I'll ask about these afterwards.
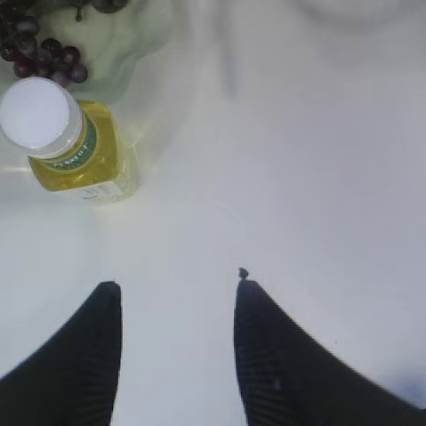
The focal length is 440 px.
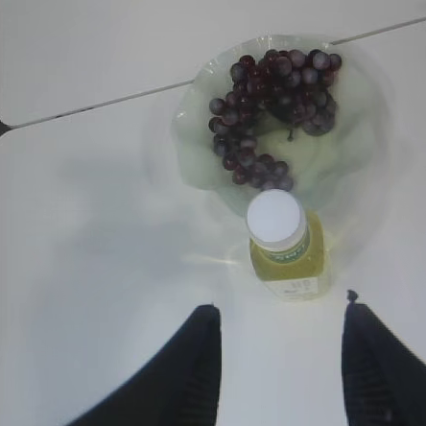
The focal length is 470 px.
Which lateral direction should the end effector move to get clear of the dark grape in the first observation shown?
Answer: right
